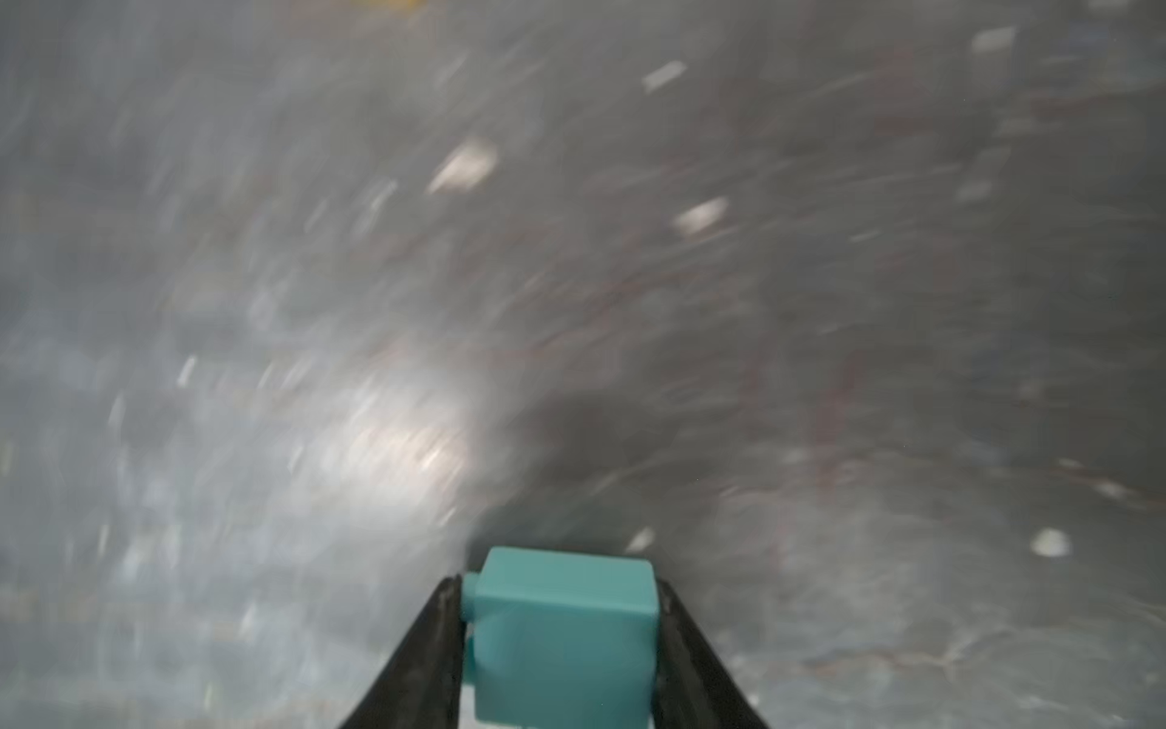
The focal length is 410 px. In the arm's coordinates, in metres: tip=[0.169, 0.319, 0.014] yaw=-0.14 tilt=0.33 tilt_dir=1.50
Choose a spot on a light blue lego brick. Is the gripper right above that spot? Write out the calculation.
Light blue lego brick: at (563, 638)
Going straight down, the gripper lands at: (563, 598)
Error right in the picture ≈ 0.001 m
Error up in the picture ≈ 0.003 m
Picture right, in the arm's axes = (cos(yaw), sin(yaw)) = (cos(-0.14), sin(-0.14)) = (0.990, -0.140)
Picture up, in the arm's axes = (-sin(yaw), cos(yaw)) = (0.140, 0.990)
Move = error right * picture right + error up * picture up = 0.001 * (0.990, -0.140) + 0.003 * (0.140, 0.990) = (0.001, 0.003) m
Goal = tip + move = (0.169, 0.319) + (0.001, 0.003) = (0.170, 0.322) m
Length of the move = sqrt(0.001^2 + 0.003^2) = 0.003 m
Lined up (within 0.02 m)? 0.003 < 0.02, so yes
